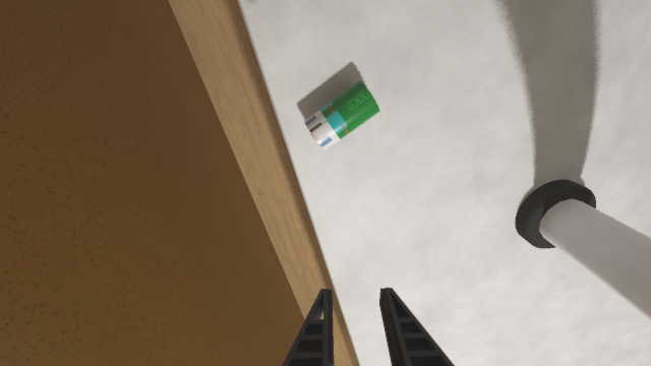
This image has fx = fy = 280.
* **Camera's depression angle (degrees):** 64
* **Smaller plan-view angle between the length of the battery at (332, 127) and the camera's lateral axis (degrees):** 35
